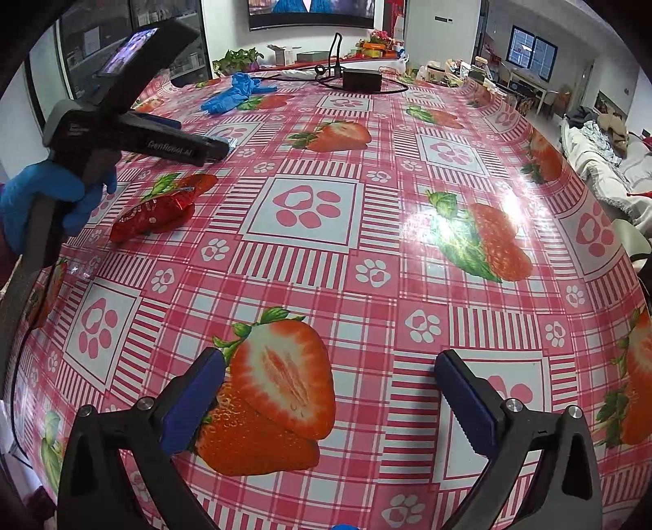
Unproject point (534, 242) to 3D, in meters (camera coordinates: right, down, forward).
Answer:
(0.160, -0.028, 0.146)

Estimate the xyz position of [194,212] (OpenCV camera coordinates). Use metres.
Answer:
(-0.100, -0.049, 0.164)

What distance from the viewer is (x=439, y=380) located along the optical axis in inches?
3.89

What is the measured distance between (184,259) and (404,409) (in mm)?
150

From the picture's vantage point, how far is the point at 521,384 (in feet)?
0.317

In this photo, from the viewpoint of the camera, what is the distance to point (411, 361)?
0.110m

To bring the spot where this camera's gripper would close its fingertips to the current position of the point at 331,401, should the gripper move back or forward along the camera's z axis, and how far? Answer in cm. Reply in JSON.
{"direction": "back", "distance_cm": 2.9}

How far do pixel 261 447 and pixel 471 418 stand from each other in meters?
0.085

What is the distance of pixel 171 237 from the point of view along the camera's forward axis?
151 millimetres

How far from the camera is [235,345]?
11.4 cm

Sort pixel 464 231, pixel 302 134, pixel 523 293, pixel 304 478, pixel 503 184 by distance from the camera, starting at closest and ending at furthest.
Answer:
pixel 304 478 < pixel 523 293 < pixel 464 231 < pixel 503 184 < pixel 302 134

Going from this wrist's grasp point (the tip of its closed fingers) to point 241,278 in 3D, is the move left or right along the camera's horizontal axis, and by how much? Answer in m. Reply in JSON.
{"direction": "left", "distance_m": 0.050}

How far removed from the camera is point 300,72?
0.377 meters

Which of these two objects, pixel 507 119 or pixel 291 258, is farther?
pixel 507 119

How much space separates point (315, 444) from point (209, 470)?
5.2cm

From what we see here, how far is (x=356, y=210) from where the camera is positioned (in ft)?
0.531

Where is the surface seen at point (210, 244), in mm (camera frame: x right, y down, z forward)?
(-76, -22, 147)

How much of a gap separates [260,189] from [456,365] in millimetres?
169

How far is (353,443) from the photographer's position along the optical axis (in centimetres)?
9.0

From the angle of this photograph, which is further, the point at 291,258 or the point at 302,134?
the point at 302,134

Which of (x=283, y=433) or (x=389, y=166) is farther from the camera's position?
(x=389, y=166)

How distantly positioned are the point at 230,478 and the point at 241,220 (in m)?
0.150

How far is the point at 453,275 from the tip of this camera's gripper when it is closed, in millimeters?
82

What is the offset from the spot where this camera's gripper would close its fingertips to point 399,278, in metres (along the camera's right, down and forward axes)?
(0.038, -0.037, 0.005)

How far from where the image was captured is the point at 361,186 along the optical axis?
0.579 ft

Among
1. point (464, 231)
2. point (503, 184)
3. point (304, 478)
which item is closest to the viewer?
point (304, 478)

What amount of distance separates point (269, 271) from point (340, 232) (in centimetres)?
4.9
